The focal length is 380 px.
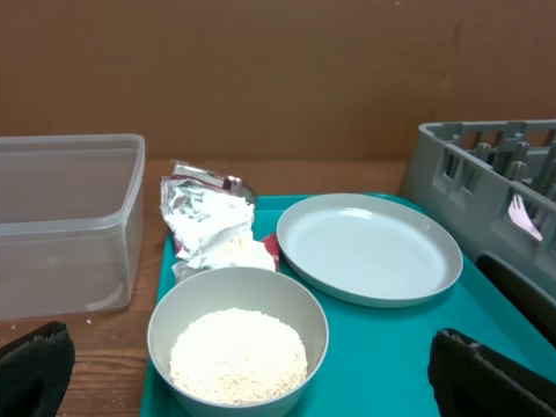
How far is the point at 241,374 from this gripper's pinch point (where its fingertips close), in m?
0.175

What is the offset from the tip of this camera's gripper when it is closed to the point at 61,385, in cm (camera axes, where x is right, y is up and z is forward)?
(-4.5, -0.9, -0.7)

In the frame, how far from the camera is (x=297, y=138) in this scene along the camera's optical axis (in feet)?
2.021

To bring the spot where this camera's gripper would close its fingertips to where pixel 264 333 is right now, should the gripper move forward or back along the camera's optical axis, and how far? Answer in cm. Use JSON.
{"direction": "forward", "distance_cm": 19.1}

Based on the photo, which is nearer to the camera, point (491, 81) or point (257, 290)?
point (257, 290)

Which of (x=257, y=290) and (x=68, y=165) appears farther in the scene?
(x=68, y=165)

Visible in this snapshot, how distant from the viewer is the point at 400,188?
525mm

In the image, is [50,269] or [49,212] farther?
[49,212]

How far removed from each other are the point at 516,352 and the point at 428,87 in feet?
1.394

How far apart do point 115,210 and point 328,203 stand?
10.01 inches

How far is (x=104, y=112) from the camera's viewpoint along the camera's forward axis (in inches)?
22.43

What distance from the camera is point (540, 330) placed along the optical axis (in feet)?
1.080

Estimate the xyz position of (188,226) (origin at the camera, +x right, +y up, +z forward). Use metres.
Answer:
(-0.089, -0.018, 0.369)

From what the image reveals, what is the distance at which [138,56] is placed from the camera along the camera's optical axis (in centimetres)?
53.4

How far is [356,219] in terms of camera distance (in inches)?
18.01

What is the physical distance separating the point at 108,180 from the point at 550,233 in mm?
427

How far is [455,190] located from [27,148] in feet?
1.521

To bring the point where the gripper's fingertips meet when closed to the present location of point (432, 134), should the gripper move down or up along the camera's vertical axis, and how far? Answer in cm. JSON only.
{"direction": "up", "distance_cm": 12.2}

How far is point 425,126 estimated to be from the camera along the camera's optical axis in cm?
48.2

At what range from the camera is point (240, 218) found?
0.369 meters

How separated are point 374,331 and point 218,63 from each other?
1.403 feet

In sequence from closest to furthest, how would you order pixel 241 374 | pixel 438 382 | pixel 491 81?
pixel 438 382
pixel 241 374
pixel 491 81

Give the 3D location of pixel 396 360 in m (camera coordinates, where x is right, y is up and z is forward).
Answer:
(0.090, -0.117, 0.292)

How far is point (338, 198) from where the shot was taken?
1.549 feet

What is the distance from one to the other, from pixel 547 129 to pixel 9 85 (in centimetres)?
77.2

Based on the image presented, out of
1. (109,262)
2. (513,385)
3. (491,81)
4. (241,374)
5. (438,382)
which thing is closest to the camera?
(513,385)

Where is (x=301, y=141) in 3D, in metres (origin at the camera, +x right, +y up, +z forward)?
(0.038, 0.109, 0.620)
